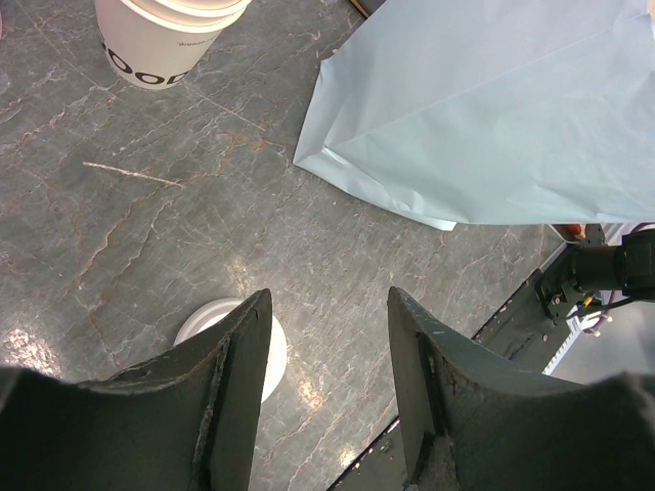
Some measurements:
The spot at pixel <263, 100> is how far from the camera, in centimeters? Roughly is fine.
36
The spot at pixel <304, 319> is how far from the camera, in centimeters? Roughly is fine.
36
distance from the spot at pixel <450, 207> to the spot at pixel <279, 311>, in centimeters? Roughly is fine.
17
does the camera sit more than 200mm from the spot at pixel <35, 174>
Yes
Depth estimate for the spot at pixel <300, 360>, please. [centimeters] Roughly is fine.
35
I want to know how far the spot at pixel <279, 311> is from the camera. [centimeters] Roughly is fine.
35
